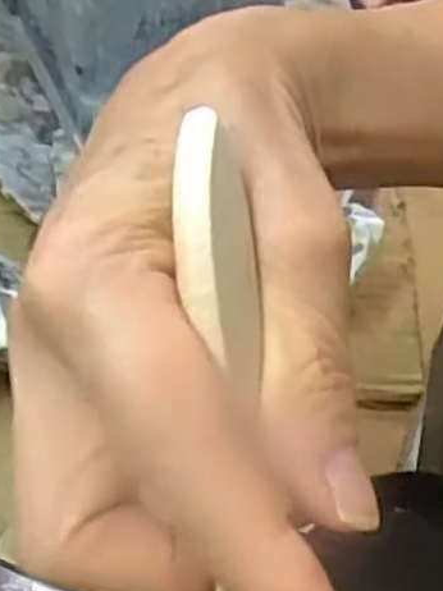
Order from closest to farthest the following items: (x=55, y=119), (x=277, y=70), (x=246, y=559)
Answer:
(x=246, y=559) < (x=277, y=70) < (x=55, y=119)

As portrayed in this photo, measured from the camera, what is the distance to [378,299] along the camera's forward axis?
431 mm

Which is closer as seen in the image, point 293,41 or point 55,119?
point 293,41

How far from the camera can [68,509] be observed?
17.5cm

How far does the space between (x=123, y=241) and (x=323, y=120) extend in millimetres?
87

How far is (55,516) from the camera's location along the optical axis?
0.573 ft

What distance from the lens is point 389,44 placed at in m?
0.247

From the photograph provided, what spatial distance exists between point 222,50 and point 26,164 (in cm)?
25.4

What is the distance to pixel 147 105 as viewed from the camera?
0.202m

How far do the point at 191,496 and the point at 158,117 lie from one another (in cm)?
8.0

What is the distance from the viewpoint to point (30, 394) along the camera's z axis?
0.586ft

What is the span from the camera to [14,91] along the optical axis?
0.486 meters

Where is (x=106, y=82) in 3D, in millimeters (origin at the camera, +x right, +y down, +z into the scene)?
(-50, -93, 416)

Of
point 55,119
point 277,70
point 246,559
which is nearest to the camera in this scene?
point 246,559

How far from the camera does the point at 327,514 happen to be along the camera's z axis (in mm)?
173

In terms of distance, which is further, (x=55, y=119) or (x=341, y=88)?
(x=55, y=119)

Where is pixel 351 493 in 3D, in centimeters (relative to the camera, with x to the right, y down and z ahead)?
(2.3, 3.6, 17.4)

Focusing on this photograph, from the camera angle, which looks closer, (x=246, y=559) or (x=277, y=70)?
(x=246, y=559)

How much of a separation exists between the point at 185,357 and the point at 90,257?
0.080 ft

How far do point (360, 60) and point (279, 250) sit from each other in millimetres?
79

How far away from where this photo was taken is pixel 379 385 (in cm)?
40.5

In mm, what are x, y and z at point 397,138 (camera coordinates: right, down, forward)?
(47, -42, 258)
